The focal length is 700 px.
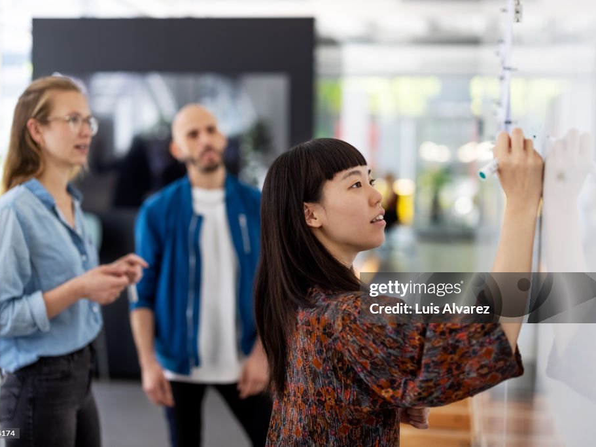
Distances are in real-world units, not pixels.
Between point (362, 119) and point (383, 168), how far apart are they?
3.78 ft

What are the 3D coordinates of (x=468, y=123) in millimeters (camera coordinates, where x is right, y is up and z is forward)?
(3558, 2093, 14737)

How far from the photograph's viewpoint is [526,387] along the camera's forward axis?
2.02 m

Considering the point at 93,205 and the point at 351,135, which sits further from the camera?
the point at 351,135

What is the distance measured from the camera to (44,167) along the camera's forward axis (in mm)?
2119

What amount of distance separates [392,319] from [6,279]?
1.20 meters

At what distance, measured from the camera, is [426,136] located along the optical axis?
48.1 ft

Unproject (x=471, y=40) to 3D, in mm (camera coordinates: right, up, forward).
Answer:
(3147, 3313, 12790)

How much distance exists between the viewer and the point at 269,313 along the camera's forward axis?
148 centimetres

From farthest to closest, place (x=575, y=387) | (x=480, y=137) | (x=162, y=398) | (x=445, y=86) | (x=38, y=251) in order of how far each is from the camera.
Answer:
(x=445, y=86) → (x=480, y=137) → (x=162, y=398) → (x=38, y=251) → (x=575, y=387)

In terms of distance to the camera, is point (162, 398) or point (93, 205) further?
point (93, 205)

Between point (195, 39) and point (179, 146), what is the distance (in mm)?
2356

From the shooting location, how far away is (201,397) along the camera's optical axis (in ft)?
9.07

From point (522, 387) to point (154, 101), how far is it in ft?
12.7

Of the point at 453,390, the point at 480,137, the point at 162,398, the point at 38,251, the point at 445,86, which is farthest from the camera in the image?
the point at 445,86

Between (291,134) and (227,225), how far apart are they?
2471 millimetres

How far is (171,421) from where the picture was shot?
2.74 metres

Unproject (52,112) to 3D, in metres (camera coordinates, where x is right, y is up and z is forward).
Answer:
(-0.73, 0.33, 2.10)

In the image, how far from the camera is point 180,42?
515 centimetres

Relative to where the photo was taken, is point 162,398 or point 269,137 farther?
point 269,137

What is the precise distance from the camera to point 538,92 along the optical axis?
1.96m

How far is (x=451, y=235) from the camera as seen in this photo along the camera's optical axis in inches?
566

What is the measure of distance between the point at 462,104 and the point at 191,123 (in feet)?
39.9
